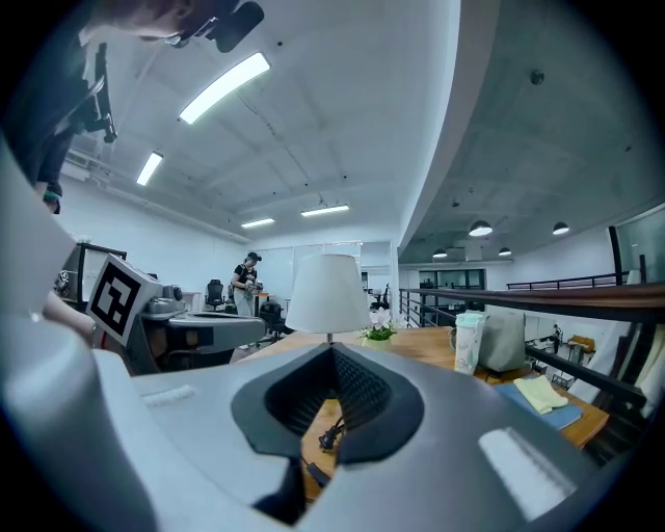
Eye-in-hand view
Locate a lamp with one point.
column 326, row 293
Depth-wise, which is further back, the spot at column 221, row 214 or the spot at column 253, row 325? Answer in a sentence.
The spot at column 221, row 214 is the more distant one.
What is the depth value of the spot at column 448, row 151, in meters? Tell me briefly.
Close to 0.97 m.
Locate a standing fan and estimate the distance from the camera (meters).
This photo doesn't show any standing fan.
